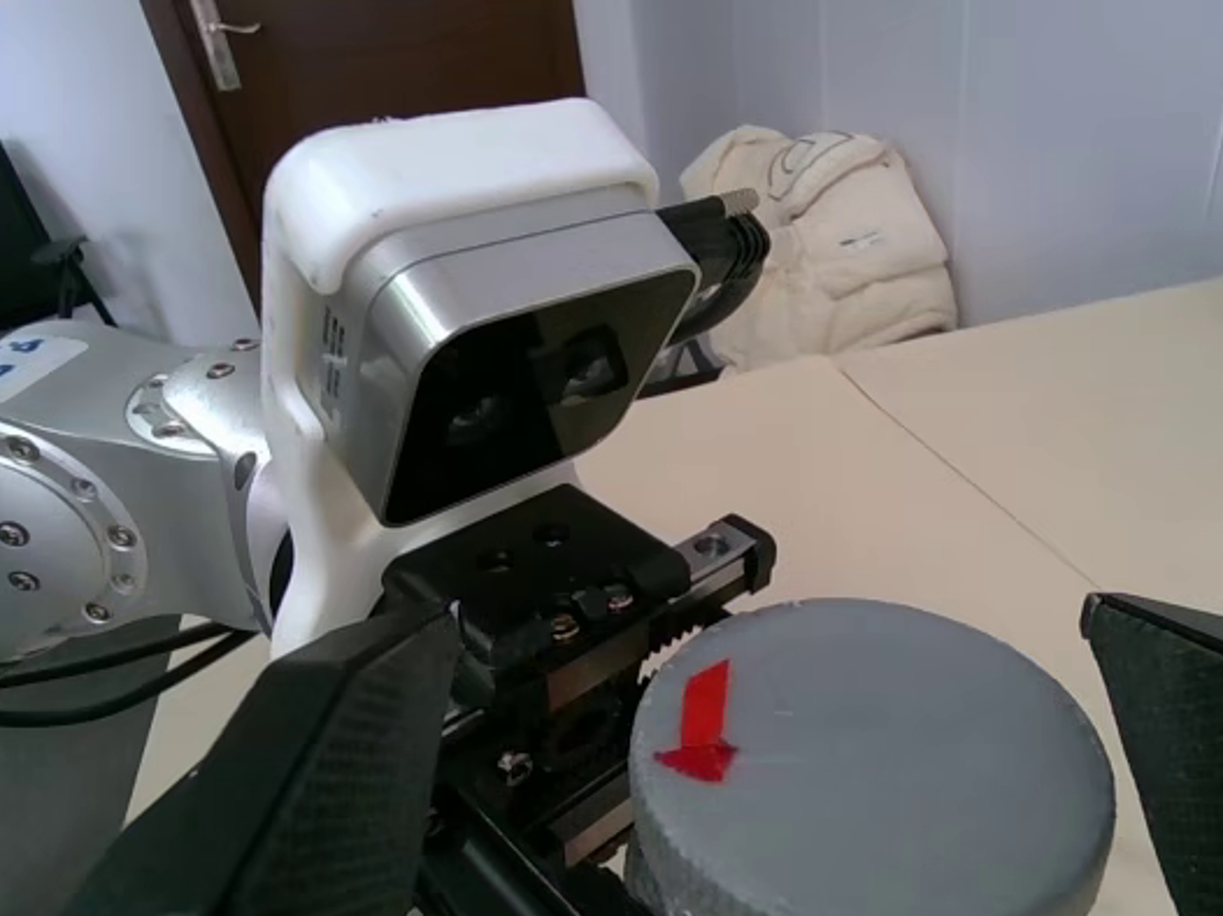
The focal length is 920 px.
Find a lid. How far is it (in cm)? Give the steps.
Location: (875, 812)
Opposite edges: (633, 799), (1112, 799)
Size in the image = 1112 - 633 = 479 px
Actual size ≈ 4.6 cm
Depth = focal length × actual size / size in the image = 920 × 4.6 / 479 = 8.8 cm
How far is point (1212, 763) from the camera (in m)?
0.08
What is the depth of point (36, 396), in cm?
18.2
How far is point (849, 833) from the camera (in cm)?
8.0
